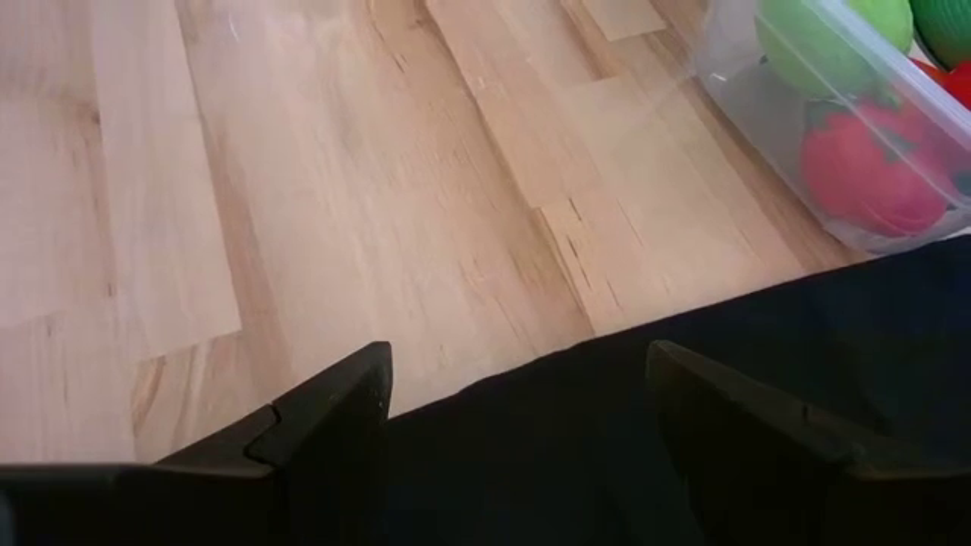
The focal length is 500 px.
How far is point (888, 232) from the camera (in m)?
0.210
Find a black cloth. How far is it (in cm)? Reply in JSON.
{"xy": [531, 464], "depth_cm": 17.9}
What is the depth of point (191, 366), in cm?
19.7
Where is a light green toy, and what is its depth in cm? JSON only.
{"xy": [804, 46], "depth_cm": 19.9}
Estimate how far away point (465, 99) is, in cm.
26.6
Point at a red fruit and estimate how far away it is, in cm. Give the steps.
Pixel: (871, 190)
Opposite edges: (803, 169), (945, 169)
Span in the image = 945 - 803 = 142 px
True span ≈ 5.5 cm
Distance = focal length * true span / span in the image = 500 * 5.5 / 142 = 19.4 cm
